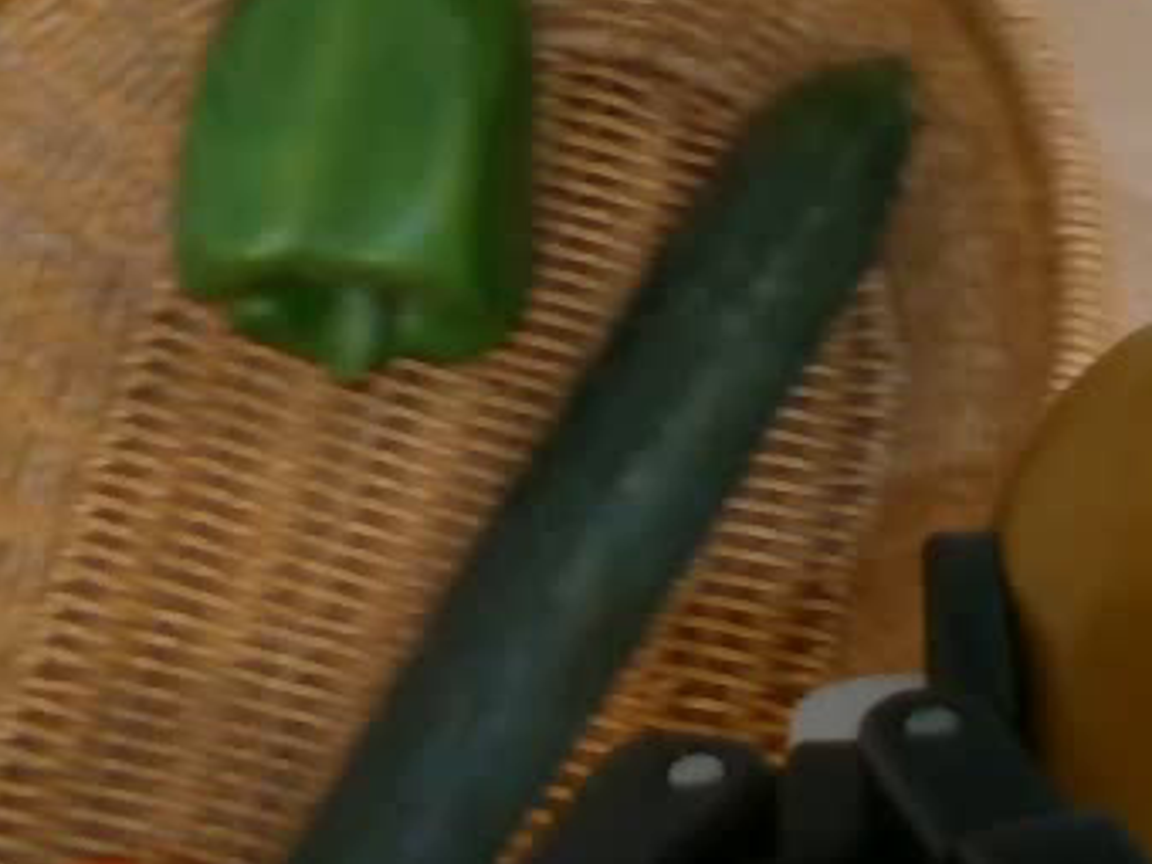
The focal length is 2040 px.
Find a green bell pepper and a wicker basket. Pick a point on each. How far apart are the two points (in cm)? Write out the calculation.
Green bell pepper: pixel (357, 160), depth ≈ 38.8 cm
Wicker basket: pixel (106, 560), depth ≈ 44.1 cm
Difference in the image plane ≈ 10.6 cm
Depth difference = 44.1 − 38.8 = 5.3 cm
Distance = √(difference in the image plane² + depth difference²) = √(10.6² + 5.3²) = 11.9 cm
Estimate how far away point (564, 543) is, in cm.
37.4
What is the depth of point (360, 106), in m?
0.391
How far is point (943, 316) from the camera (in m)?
0.420
